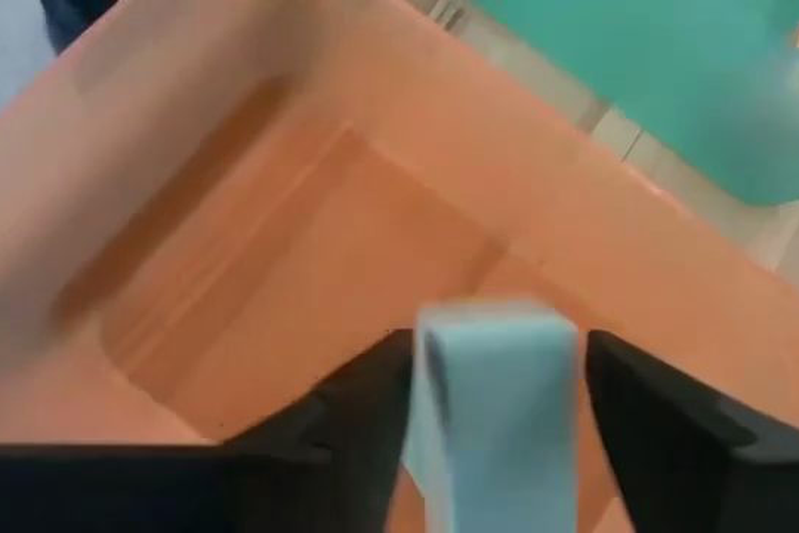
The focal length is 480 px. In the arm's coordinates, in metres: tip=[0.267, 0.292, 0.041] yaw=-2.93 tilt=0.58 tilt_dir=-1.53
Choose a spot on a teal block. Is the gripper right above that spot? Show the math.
Teal block: at (494, 388)
Spot straight below the gripper: (508, 354)
Gap right in the picture ≈ -0.005 m
Gap up in the picture ≈ -0.007 m
Picture right, in the arm's axes = (cos(yaw), sin(yaw)) = (cos(-2.93), sin(-2.93)) = (-0.978, -0.210)
Picture up, in the arm's axes = (-sin(yaw), cos(yaw)) = (0.210, -0.978)
Move = gap right × picture right + gap up × picture up = -0.005 × (-0.978, -0.210) + (-0.007) × (0.210, -0.978) = (0.003, 0.008) m
Target = tip + move = (0.267, 0.292) + (0.003, 0.008) = (0.270, 0.300) m
Distance to move = √(0.003² + 0.008²) = 0.009 m
Lined up (within 0.02 m)? 0.009 < 0.02, so yes
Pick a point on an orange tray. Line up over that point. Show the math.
Orange tray: at (283, 193)
Spot straight below the gripper: (508, 354)
Gap right in the picture ≈ -0.067 m
Gap up in the picture ≈ 0.056 m
Picture right, in the arm's axes = (cos(yaw), sin(yaw)) = (cos(-2.93), sin(-2.93)) = (-0.978, -0.210)
Picture up, in the arm's axes = (-sin(yaw), cos(yaw)) = (0.210, -0.978)
Move = gap right × picture right + gap up × picture up = -0.067 × (-0.978, -0.210) + 0.056 × (0.210, -0.978) = (0.077, -0.041) m
Target = tip + move = (0.267, 0.292) + (0.077, -0.041) = (0.344, 0.251) m
Distance to move = √(0.077² + (-0.041)²) = 0.087 m
Already lined up (within 0.02 m)? 0.087 ≥ 0.02, so no
